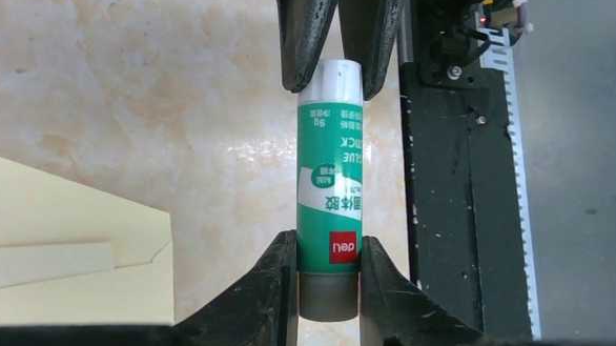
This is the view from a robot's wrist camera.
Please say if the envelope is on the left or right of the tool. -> left
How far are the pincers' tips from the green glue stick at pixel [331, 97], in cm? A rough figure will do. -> 5 centimetres
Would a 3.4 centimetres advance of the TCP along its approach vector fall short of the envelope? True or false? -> true
